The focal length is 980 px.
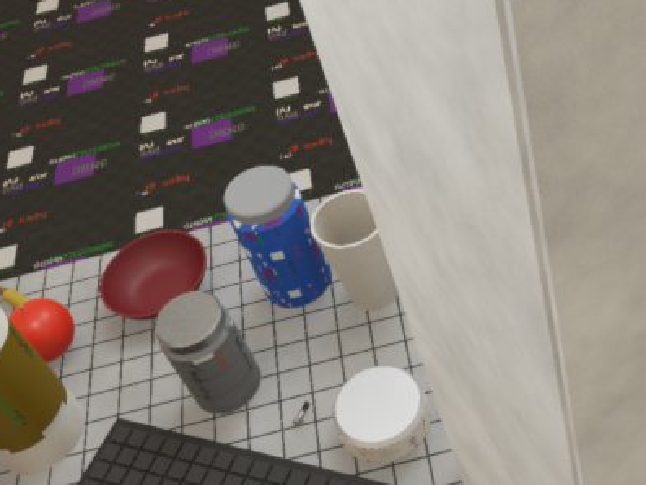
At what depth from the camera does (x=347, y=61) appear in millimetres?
449

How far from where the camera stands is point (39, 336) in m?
1.024

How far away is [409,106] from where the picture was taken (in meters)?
0.387

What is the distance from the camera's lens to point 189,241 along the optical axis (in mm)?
1094

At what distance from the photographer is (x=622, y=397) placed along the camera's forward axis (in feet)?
1.350

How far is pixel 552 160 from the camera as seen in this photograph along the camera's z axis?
0.974 ft

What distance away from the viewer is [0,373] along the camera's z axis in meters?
0.885

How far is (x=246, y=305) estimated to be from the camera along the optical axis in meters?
1.046
